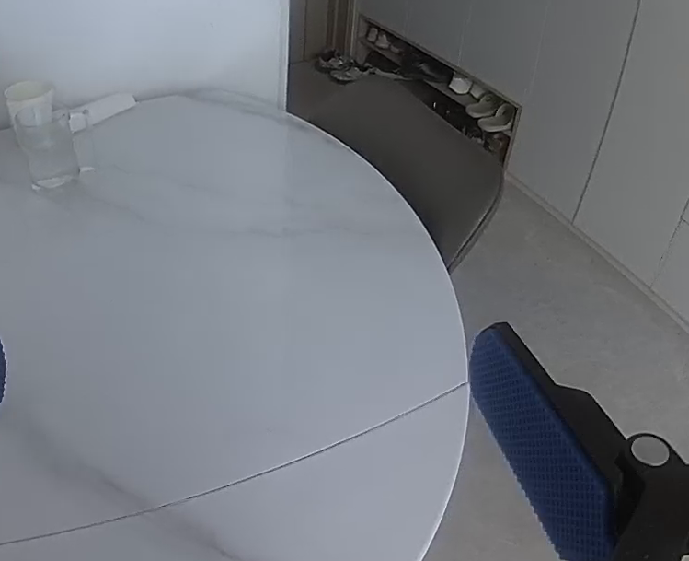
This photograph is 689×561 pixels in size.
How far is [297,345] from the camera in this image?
0.635 meters

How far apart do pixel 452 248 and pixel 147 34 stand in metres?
0.688

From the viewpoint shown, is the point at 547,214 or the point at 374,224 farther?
the point at 547,214

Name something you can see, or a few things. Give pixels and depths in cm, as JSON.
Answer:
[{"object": "grey chair", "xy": [411, 164], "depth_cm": 87.2}]

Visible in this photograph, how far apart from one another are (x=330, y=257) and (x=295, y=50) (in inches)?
102.09

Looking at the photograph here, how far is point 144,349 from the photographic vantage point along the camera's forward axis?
1.968ft

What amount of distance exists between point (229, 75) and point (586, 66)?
132.2cm

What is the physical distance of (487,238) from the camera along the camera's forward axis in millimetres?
2029

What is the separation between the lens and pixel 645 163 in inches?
67.16

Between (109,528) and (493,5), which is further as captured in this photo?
(493,5)

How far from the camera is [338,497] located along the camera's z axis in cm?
50.7

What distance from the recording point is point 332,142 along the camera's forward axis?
0.966 metres

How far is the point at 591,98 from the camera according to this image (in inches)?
70.99

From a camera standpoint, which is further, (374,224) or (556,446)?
(374,224)

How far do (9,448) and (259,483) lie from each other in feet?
0.816

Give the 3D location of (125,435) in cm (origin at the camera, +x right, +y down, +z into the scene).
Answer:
(-20.8, 16.1, 52.1)

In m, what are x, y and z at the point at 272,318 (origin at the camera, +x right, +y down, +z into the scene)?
(-0.082, 0.044, 0.661)

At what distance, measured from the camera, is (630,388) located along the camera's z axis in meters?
1.569
